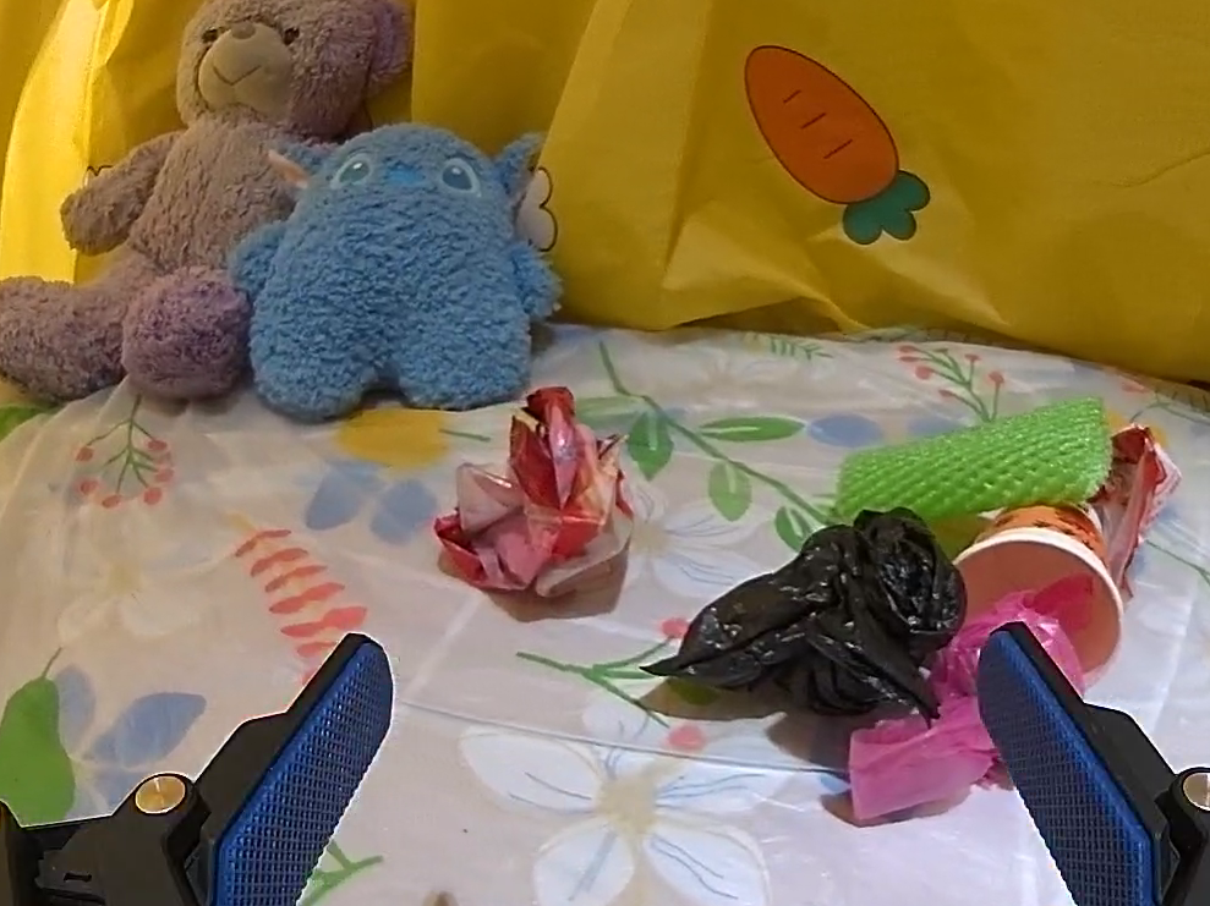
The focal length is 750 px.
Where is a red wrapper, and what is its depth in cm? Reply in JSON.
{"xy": [547, 521], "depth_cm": 26.0}
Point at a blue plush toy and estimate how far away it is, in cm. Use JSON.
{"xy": [404, 278], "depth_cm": 38.3}
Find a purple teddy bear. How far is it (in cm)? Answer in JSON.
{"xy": [289, 47], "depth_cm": 42.1}
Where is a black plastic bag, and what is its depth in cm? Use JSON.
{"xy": [847, 626], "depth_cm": 21.5}
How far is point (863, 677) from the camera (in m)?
0.202
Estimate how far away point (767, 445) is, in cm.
40.1
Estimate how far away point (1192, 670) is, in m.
0.262
